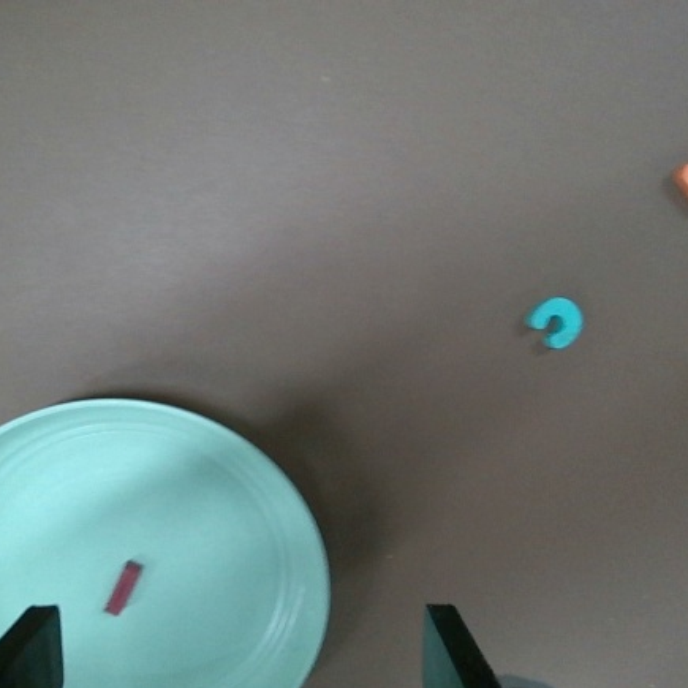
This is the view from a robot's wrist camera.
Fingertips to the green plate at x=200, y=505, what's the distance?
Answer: 5.4 inches from the fingertips.
